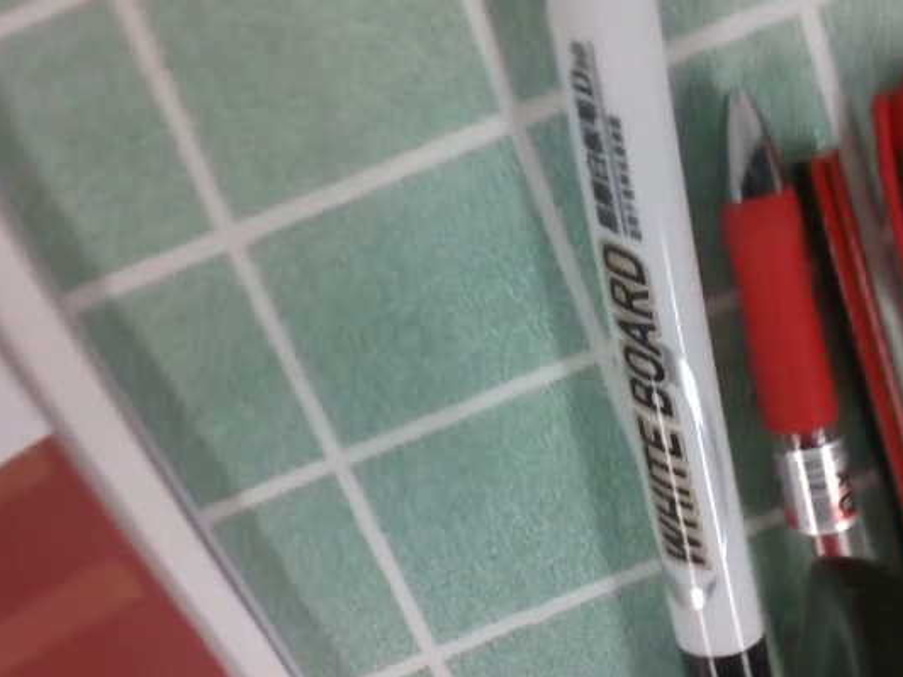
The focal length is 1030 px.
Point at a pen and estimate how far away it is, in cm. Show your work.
Pixel: (608, 43)
Endpoints: (630, 410), (718, 393)
Span in pixels = √((718 - 630)² + (410 - 393)²) = 90 px
True span ≈ 1.3 cm
Depth = focal length · true span / span in pixels = 1030 · 1.3 / 90 = 14.9 cm
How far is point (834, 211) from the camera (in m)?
0.15
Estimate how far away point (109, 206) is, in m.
0.15
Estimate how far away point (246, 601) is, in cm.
16.5
